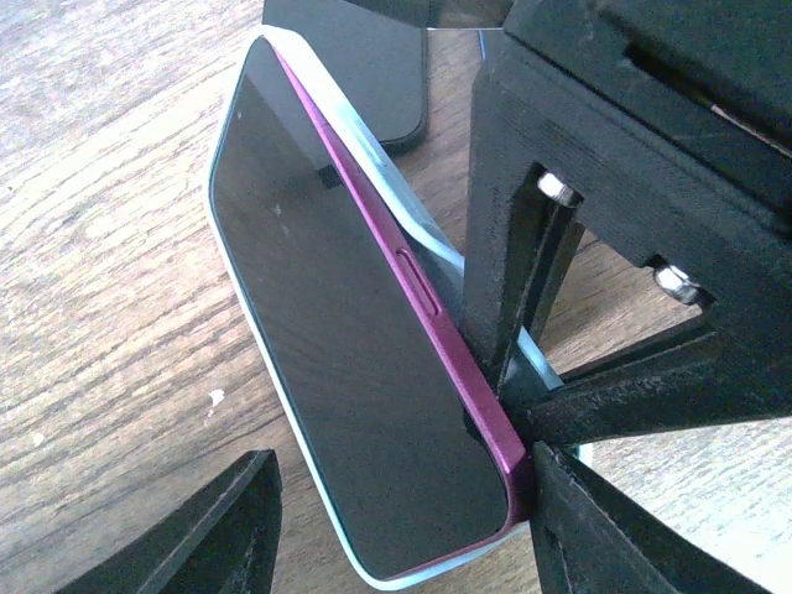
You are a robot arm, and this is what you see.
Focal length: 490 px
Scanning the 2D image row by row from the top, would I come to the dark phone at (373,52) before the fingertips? Yes.
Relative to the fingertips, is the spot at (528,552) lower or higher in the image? The spot at (528,552) is lower in the image.
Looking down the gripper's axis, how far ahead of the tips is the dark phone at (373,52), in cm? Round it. Looks like 15 cm.
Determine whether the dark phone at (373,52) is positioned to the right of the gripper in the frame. No
